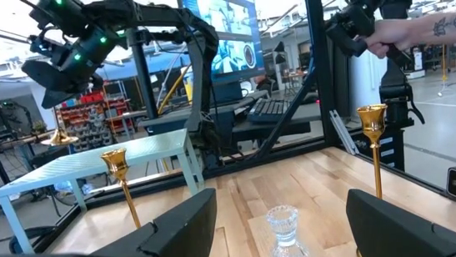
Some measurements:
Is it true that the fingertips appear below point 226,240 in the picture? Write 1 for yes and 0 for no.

0

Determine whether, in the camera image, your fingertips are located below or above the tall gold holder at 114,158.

below

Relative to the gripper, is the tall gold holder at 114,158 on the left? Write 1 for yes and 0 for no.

1

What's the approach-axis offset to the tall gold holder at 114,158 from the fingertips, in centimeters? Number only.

21.4

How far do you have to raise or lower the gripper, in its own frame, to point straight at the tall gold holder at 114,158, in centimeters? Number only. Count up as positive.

-6.5

